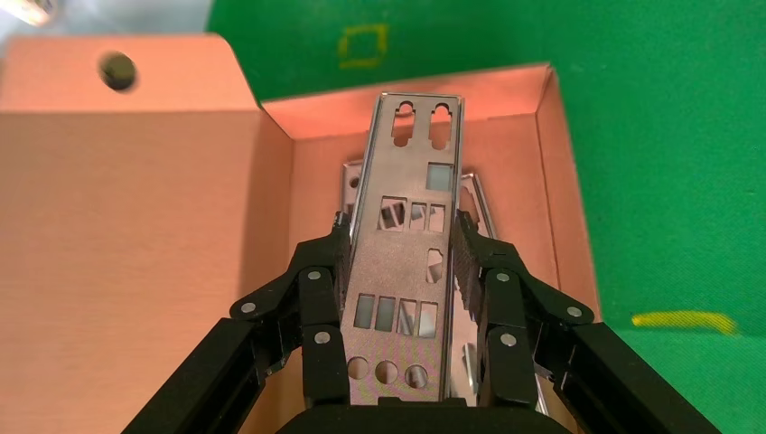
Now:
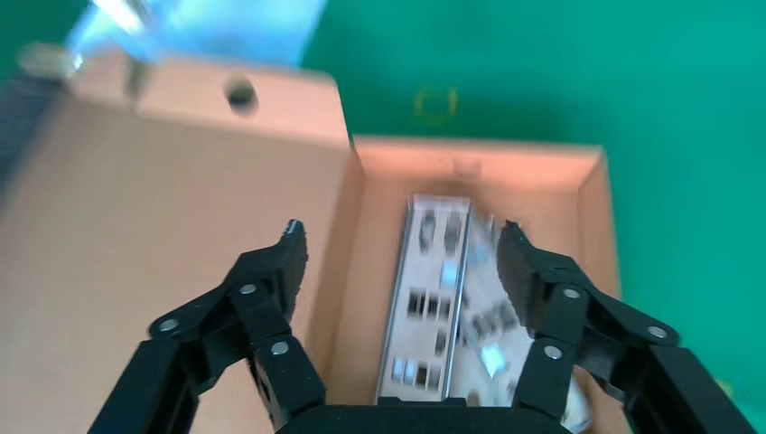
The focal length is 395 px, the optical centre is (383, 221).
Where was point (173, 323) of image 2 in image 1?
on the gripper
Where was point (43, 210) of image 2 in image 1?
out of view
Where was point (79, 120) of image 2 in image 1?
out of view
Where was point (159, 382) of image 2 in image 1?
on the gripper
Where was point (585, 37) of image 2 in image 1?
out of view
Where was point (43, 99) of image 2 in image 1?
out of view
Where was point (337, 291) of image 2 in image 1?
hidden
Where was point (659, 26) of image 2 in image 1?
out of view
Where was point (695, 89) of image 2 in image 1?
out of view
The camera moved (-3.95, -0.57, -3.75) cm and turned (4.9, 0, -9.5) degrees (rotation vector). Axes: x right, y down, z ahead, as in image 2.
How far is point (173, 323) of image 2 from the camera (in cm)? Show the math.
In image 1: it moves with the camera, so can't triangulate
Depth ≈ 10.4 cm
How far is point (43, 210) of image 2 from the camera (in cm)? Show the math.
In image 1: out of view, so can't triangulate
Depth ≈ 25.8 cm
